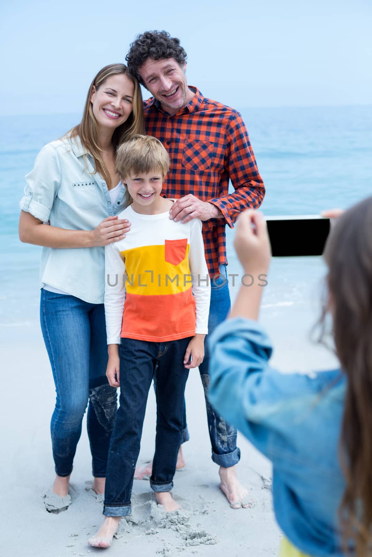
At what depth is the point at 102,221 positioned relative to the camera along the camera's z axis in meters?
1.93

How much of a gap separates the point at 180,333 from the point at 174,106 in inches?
34.3

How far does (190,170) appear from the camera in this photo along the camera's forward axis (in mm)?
2062

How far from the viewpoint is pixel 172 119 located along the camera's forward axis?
2098 mm

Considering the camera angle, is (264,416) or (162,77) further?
(162,77)

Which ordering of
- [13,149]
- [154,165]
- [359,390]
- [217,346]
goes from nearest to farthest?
[359,390], [217,346], [154,165], [13,149]

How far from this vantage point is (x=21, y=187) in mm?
10359

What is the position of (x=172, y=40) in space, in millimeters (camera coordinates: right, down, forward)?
(-51, -912, 2014)

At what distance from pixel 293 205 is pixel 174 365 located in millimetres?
9304

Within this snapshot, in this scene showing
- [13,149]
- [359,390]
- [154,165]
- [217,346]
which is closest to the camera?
[359,390]

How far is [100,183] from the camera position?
191 cm

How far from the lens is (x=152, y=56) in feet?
6.38

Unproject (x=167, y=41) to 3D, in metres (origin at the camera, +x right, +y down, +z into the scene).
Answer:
(-0.07, -0.89, 1.97)

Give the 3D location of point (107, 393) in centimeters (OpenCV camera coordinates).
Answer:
(-31, 45, 207)

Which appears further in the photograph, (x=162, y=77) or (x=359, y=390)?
(x=162, y=77)

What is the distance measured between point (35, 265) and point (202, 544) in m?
6.17

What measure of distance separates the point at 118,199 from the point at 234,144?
521 millimetres

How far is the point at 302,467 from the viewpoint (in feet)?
2.32

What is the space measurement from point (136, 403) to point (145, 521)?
0.49 meters

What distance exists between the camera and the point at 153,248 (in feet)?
6.00

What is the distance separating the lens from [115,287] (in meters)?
1.88

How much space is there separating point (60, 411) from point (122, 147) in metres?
0.99

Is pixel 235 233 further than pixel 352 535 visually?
Yes
